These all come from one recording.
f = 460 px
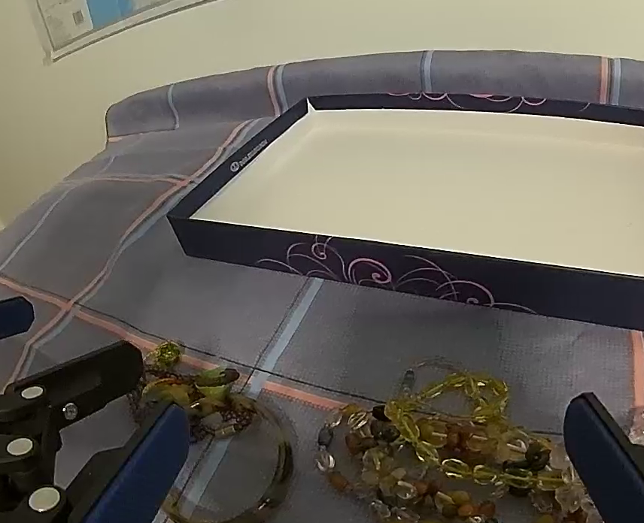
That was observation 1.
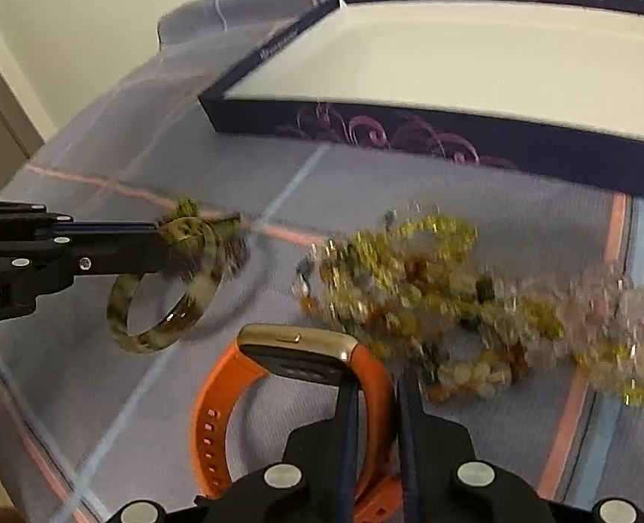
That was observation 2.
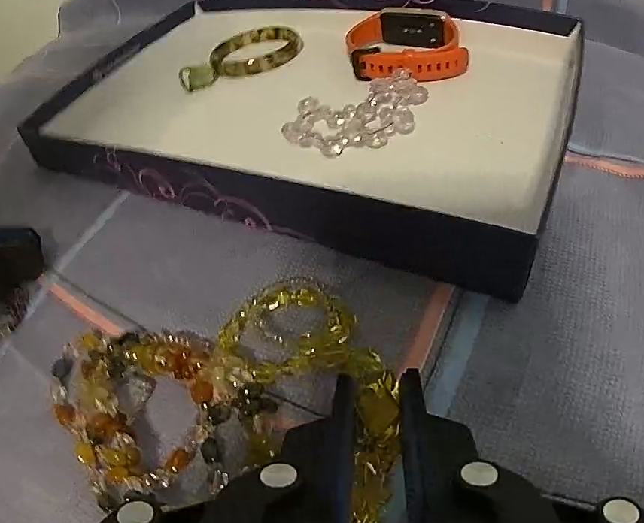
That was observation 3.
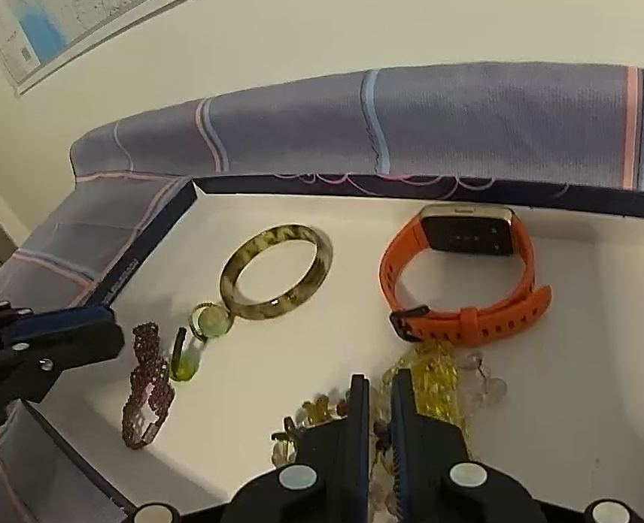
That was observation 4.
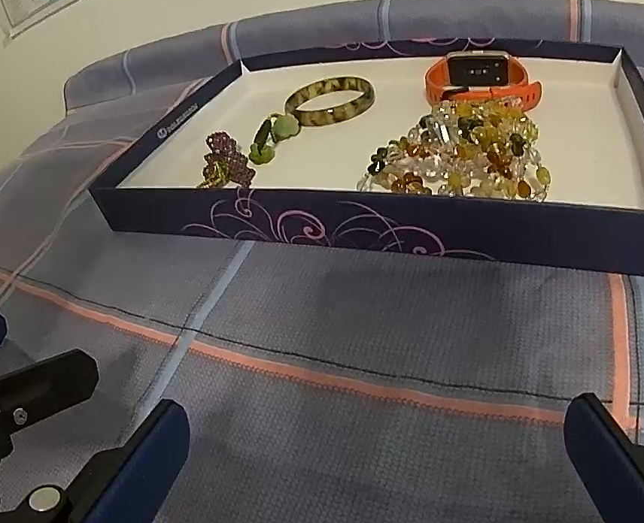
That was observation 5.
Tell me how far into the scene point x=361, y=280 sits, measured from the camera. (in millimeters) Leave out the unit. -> 183
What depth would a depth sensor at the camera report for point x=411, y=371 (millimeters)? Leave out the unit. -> 147
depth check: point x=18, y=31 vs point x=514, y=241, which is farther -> point x=18, y=31
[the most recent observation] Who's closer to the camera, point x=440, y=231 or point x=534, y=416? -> point x=534, y=416
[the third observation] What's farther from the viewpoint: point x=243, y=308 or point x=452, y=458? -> point x=243, y=308
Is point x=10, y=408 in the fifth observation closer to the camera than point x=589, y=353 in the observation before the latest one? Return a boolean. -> true
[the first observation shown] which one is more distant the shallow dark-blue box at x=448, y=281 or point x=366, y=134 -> point x=366, y=134
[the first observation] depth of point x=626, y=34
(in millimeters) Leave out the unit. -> 301
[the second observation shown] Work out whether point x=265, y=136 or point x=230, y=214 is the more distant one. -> point x=265, y=136
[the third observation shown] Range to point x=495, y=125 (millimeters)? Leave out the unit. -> 198
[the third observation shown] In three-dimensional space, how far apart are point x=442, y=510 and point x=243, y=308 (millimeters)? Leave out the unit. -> 104
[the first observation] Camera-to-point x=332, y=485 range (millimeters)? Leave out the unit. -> 155
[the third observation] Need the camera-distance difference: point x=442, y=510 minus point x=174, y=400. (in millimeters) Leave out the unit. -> -70
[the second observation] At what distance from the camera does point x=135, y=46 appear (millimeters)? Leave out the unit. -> 760
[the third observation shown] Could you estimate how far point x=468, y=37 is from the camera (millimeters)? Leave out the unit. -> 246
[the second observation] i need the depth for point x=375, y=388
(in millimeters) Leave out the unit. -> 104
